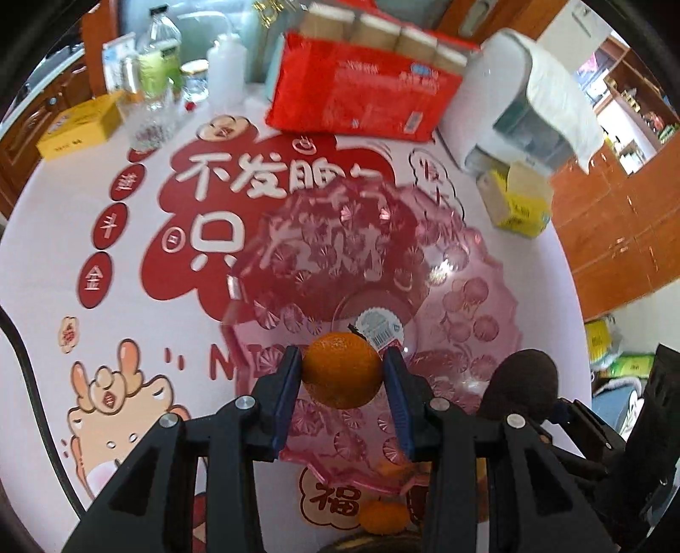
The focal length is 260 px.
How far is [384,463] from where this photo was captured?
16.1cm

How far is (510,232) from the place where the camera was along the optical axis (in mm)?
397

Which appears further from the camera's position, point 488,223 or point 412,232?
point 488,223

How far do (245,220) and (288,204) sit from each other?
86 millimetres

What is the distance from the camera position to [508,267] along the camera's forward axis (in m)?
0.360

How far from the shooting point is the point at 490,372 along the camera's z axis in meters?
0.222

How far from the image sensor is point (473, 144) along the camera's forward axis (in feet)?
1.134

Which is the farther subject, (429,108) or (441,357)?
(429,108)

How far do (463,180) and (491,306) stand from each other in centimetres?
27.4

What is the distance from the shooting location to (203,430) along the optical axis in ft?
0.212

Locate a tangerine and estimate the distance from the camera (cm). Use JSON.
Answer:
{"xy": [343, 369], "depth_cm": 10.5}

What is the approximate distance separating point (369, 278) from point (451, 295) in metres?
0.094

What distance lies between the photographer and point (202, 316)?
0.216 m

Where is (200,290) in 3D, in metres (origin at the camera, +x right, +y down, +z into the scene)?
(-0.131, 0.002, 0.224)

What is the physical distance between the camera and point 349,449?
0.540ft

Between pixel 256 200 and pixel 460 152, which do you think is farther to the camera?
pixel 460 152

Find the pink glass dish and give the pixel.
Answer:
(459, 272)

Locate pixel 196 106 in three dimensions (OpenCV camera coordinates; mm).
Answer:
(-233, -301, 306)

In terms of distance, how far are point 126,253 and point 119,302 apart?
5.4 cm
